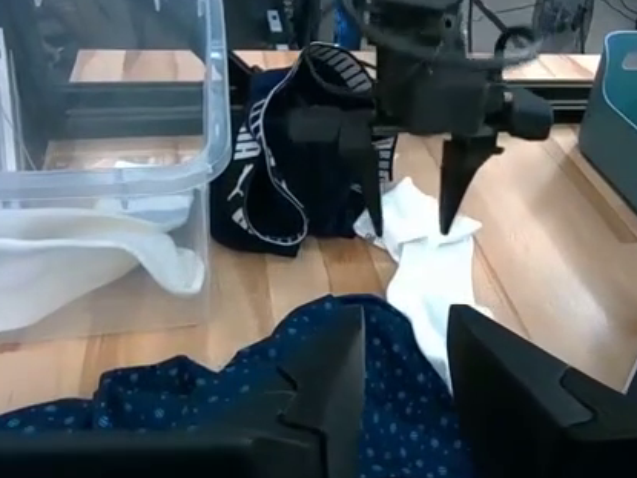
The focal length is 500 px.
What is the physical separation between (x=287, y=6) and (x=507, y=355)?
2.398 meters

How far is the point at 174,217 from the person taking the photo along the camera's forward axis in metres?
0.279

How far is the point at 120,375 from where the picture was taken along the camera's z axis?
0.993ft

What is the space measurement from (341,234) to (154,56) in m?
0.226

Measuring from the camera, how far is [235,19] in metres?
2.104

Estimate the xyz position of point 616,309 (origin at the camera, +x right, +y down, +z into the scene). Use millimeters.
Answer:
(244, 58, 385)

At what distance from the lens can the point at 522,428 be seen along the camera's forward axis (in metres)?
0.066

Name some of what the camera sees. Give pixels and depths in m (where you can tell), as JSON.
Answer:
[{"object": "small white cloth", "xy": [421, 249], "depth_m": 0.416}, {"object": "clear plastic tub", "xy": [49, 111]}]

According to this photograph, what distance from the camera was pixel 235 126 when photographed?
0.433m

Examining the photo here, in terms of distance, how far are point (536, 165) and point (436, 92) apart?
28.8cm

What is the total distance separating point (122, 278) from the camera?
0.313 meters

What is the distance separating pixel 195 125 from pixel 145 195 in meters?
0.285

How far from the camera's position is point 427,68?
0.949ft

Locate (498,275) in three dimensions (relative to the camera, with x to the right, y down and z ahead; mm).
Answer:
(151, 31, 406)

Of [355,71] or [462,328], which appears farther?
[355,71]

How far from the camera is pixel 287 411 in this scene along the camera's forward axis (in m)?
0.063

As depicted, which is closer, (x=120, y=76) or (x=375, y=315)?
(x=375, y=315)

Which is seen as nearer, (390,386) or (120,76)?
(390,386)
